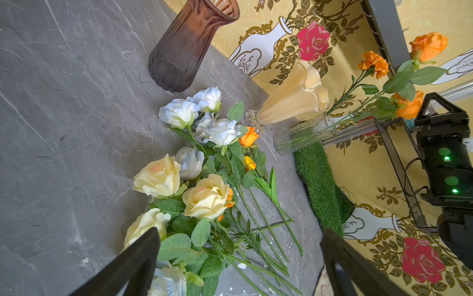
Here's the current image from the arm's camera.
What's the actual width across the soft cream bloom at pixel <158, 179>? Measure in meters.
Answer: 0.062 meters
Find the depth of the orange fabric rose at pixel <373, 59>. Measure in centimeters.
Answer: 41.9 centimeters
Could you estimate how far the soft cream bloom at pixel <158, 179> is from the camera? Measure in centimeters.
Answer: 23.7 centimeters
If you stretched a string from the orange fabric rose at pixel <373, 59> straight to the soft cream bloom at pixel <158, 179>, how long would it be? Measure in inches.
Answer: 21.8 inches
